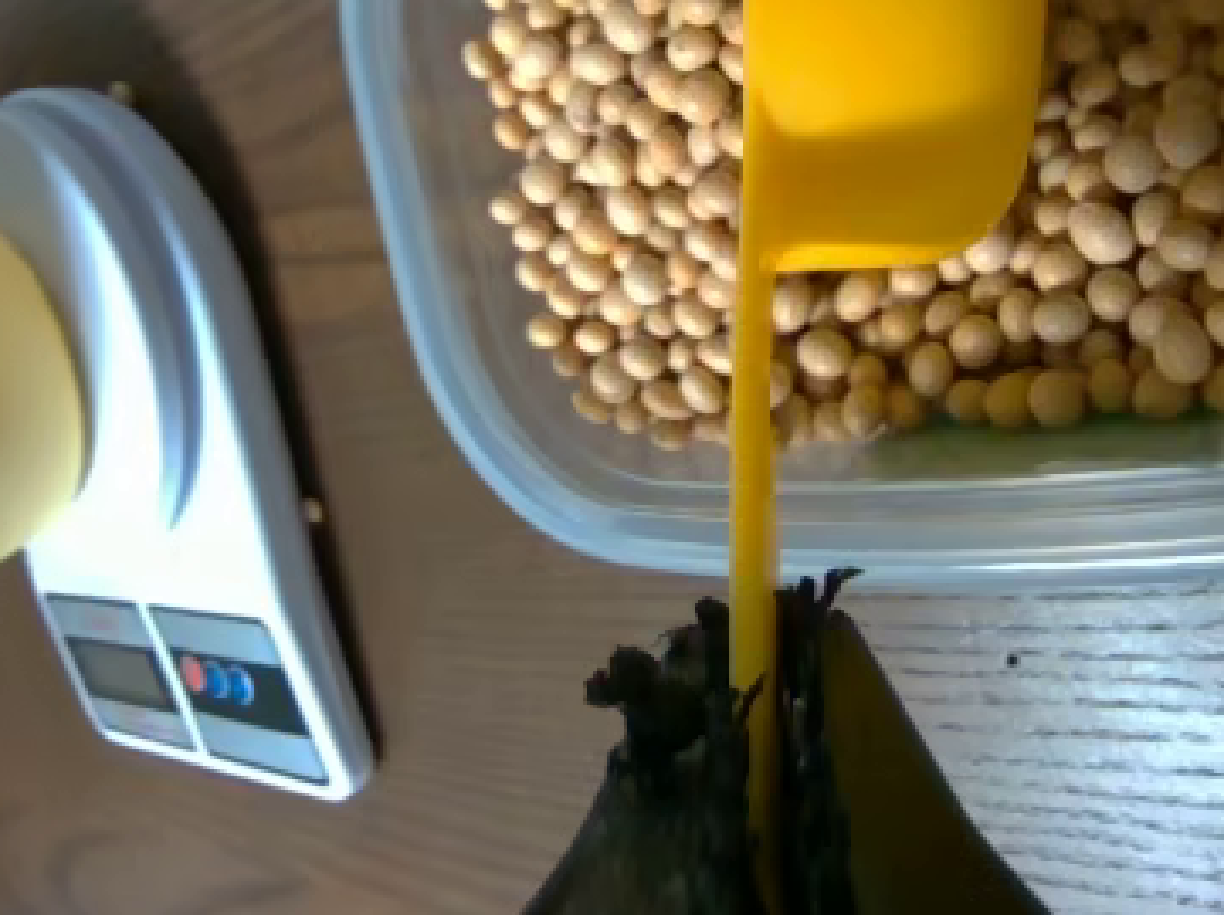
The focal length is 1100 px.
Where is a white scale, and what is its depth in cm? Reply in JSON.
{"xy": [174, 557], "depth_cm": 32.9}
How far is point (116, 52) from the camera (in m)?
0.336
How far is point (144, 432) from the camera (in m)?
0.298
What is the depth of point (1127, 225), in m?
0.132
